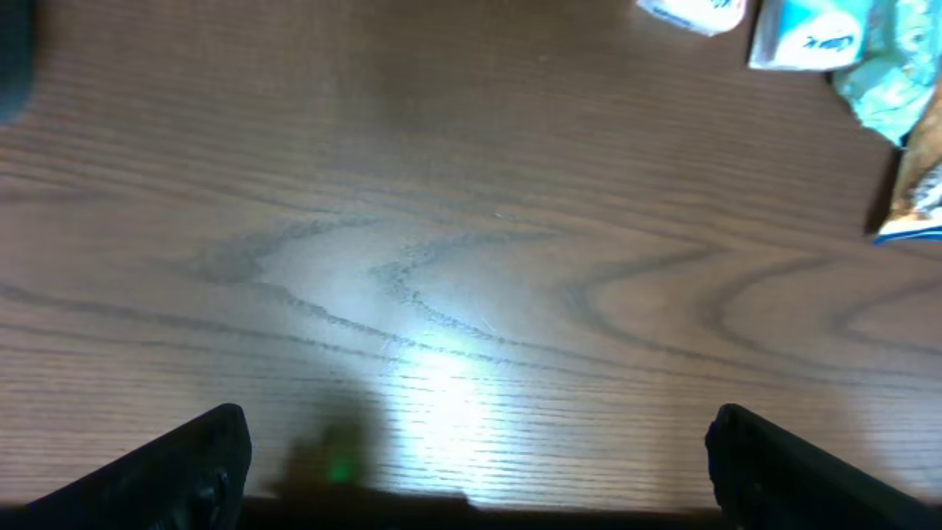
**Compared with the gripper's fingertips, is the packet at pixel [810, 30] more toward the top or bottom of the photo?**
Top.

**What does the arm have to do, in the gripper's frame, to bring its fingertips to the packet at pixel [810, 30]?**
17.5 cm right, 7.4 cm up, 20.5 cm forward.

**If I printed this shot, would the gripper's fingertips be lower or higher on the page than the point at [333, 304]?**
Lower.

